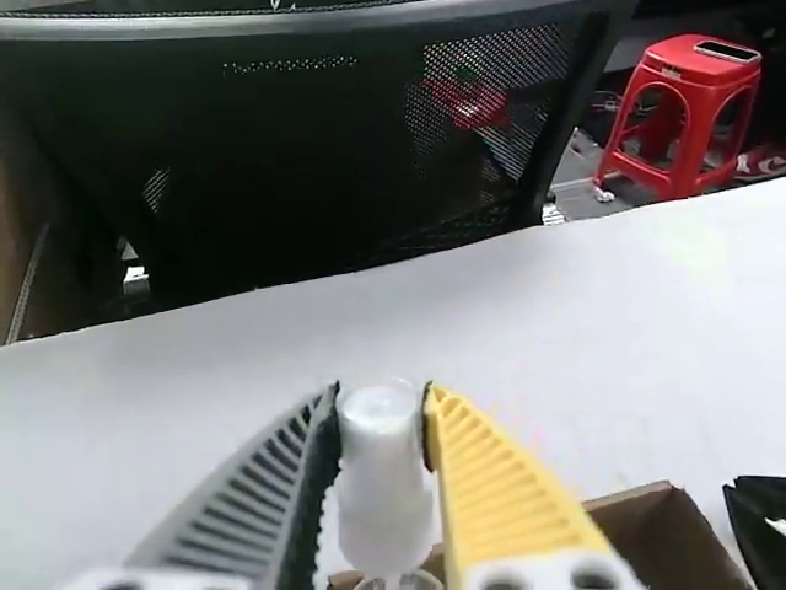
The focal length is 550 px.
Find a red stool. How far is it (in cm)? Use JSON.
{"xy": [700, 80], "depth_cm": 121.4}
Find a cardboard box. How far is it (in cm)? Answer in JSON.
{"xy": [653, 523], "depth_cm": 25.3}
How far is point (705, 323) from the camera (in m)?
0.366
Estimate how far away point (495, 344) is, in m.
0.360
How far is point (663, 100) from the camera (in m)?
1.331
